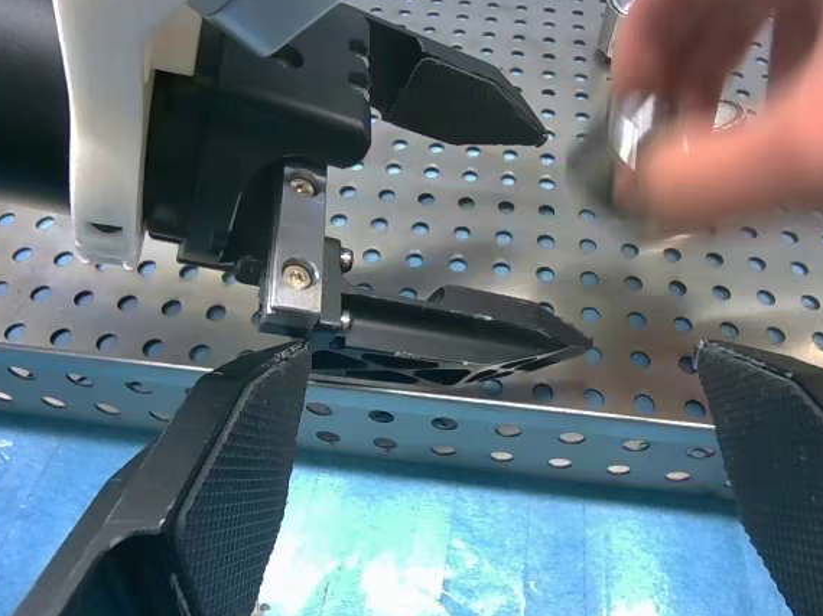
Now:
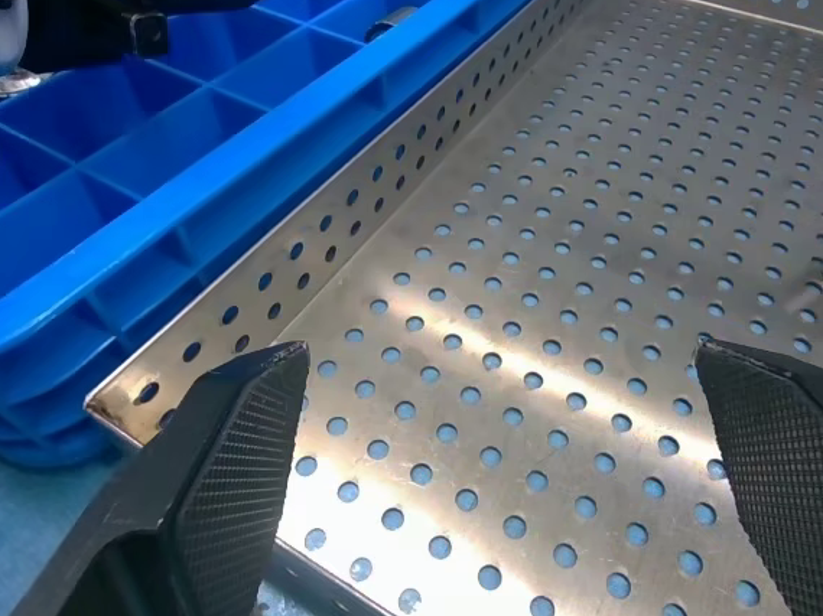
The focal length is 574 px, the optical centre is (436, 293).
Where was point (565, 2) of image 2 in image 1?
out of view
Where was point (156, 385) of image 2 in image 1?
out of view
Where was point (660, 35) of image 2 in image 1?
out of view
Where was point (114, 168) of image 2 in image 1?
out of view
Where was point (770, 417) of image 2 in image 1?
on the gripper
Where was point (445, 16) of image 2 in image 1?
out of view
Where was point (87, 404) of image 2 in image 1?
out of view
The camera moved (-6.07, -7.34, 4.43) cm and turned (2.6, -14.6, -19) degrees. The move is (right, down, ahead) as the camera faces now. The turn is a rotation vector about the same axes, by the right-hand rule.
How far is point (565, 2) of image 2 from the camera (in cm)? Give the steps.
In image 1: out of view, so can't triangulate
Depth by eye ≈ 33.4 cm
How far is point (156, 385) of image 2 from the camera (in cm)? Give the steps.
In image 1: out of view, so can't triangulate
Depth by eye ≈ 15.7 cm
